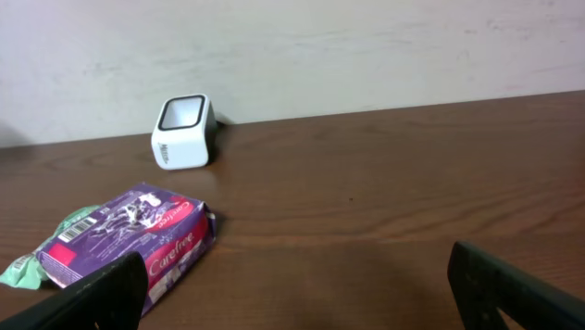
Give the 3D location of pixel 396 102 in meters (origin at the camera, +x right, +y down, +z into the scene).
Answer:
(0.200, -0.120, 0.577)

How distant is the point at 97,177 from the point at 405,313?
51.0cm

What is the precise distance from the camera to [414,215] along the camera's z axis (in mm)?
339

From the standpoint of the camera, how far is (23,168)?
0.57 m

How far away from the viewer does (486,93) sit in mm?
559

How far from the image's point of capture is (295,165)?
460 millimetres

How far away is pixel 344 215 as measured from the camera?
13.89 inches

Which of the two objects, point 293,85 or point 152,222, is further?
point 293,85

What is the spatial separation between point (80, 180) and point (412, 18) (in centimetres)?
62.3

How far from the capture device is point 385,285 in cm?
26.9

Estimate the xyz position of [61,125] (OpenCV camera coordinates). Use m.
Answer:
(-0.501, -0.085, 0.642)

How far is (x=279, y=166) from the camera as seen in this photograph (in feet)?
1.52

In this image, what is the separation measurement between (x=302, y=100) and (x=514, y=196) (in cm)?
37.5

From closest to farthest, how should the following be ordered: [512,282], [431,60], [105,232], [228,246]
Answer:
[512,282]
[105,232]
[228,246]
[431,60]

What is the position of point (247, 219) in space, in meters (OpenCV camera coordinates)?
(-0.055, 0.067, 0.370)

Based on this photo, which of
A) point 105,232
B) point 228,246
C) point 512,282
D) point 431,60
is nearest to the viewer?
point 512,282

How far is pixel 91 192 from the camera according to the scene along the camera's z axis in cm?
46.9

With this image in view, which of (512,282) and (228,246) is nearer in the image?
(512,282)

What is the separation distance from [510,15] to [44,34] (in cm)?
81.1

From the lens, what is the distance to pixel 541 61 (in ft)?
1.72

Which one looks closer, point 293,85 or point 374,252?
point 374,252

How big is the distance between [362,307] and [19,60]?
2.417ft

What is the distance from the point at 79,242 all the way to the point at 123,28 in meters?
0.41
